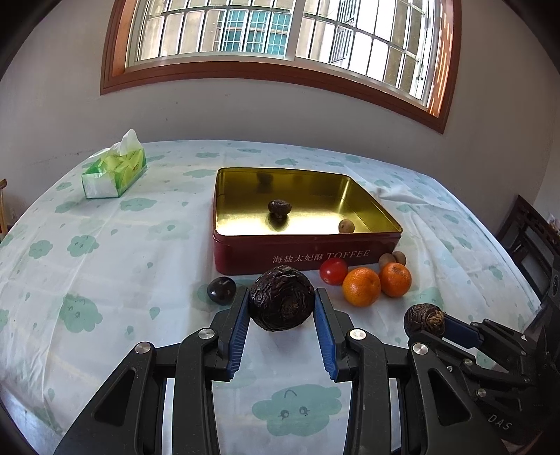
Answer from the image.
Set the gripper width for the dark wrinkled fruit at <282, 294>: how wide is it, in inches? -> 1.4 in
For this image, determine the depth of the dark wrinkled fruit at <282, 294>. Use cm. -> 10.6 cm
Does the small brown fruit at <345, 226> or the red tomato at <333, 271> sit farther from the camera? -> The small brown fruit
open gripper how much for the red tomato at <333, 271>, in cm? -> 3.1 cm
